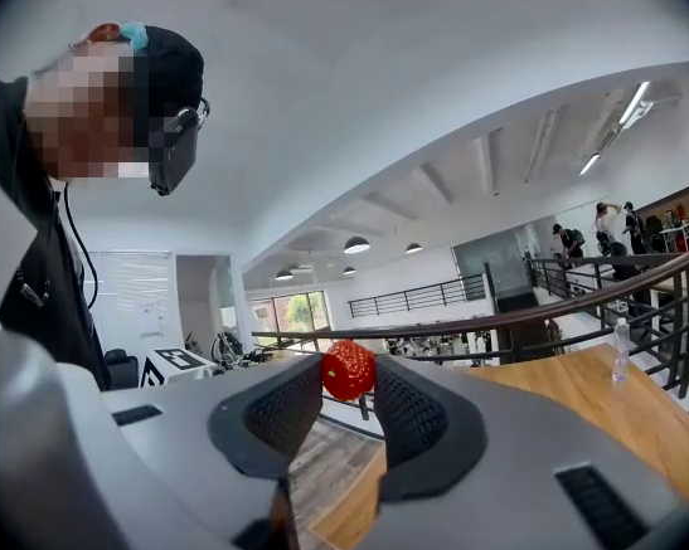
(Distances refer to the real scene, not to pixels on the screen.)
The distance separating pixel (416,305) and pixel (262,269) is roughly 5.09 m.
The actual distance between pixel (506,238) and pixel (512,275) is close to 1.06 m.
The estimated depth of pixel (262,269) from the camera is 5.48 m.
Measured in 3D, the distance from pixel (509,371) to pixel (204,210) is 3.72 m.
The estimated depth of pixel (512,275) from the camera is 4.40 m.
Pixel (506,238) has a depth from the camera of 4.43 m.
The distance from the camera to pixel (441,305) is 5.65 m.
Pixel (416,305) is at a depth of 6.22 m.
